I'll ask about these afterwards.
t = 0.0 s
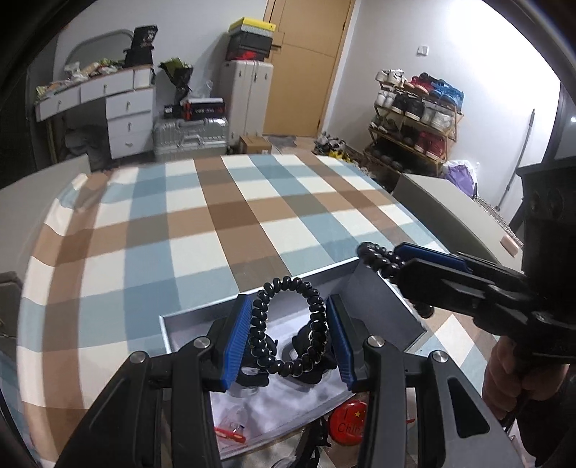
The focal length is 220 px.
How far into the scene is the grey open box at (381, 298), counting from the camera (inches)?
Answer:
Close to 7.5 inches.
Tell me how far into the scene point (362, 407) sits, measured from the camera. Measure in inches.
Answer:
I'd estimate 5.8 inches.
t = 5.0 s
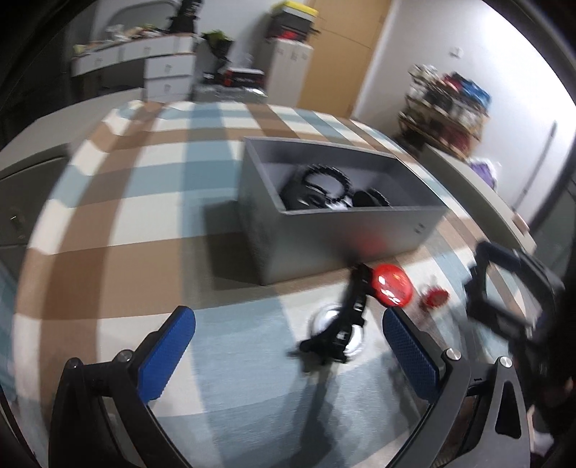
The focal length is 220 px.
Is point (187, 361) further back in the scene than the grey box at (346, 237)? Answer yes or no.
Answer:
no
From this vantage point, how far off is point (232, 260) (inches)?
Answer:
Somewhere near 6.2 inches.
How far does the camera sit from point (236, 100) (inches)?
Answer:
45.4 inches, roughly.
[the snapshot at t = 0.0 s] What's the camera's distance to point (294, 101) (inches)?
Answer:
Estimated at 75.8 inches.
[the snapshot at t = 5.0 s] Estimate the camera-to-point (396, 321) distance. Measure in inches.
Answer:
The camera is 3.6 inches from point (396, 321).
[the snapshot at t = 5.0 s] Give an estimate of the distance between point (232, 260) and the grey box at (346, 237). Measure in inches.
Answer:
That's roughly 3.2 inches.
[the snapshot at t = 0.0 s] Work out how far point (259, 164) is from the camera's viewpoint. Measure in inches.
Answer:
It's about 18.4 inches away.
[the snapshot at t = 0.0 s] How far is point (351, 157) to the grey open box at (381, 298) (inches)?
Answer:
I'd say 73.5 inches.
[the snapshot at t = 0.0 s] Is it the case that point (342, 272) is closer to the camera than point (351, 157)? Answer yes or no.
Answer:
yes
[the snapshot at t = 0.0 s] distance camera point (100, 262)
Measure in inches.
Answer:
8.0 inches or so.
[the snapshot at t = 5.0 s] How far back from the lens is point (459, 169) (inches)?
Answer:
17.6 inches from the camera.
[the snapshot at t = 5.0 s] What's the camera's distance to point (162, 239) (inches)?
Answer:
Roughly 6.1 inches from the viewpoint.
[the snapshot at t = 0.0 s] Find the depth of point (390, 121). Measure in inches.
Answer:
I'd estimate 54.1 inches.
